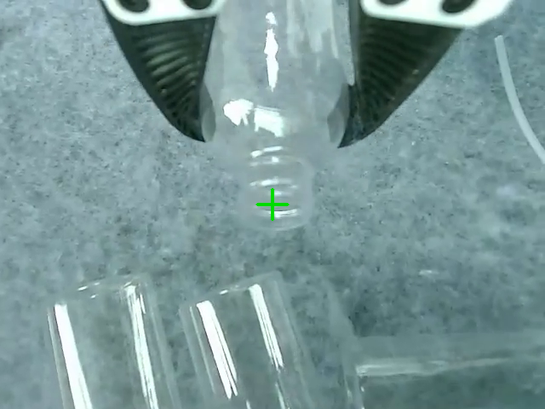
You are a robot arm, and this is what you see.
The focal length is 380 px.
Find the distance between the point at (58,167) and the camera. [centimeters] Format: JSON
{"value_cm": 19.2}

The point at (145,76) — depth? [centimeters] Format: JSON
{"value_cm": 9.2}

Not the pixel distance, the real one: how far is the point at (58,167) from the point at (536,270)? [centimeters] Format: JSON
{"value_cm": 22.2}

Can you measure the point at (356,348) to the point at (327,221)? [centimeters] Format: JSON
{"value_cm": 5.4}

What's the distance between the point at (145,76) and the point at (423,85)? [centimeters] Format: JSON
{"value_cm": 13.6}

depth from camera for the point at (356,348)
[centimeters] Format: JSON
{"value_cm": 16.0}

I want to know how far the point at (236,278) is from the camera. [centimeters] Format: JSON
{"value_cm": 17.1}

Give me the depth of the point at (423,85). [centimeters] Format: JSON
{"value_cm": 17.9}

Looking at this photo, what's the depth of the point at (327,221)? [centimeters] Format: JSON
{"value_cm": 17.2}

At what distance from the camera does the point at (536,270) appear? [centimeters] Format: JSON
{"value_cm": 15.8}

